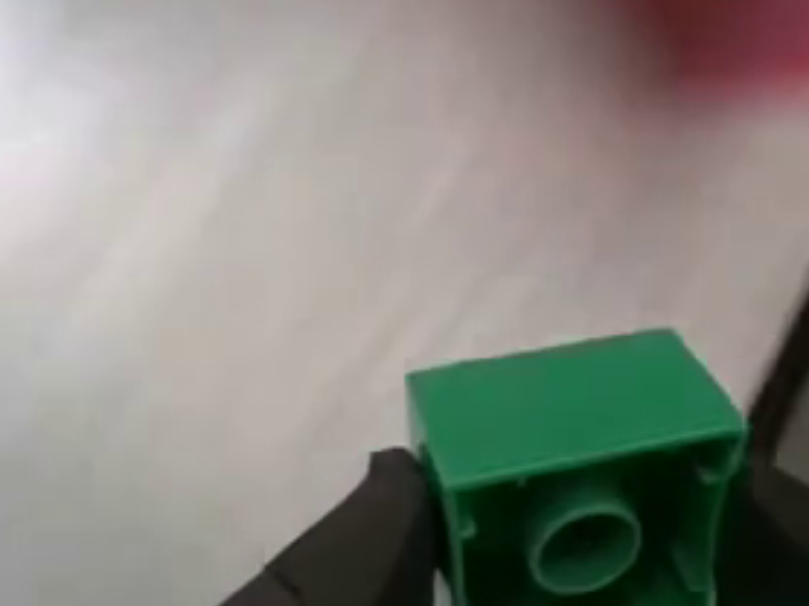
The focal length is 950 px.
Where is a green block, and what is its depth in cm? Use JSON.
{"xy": [577, 438], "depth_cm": 9.2}
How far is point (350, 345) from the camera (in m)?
0.197
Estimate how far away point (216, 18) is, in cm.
17.2
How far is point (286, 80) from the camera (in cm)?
18.3
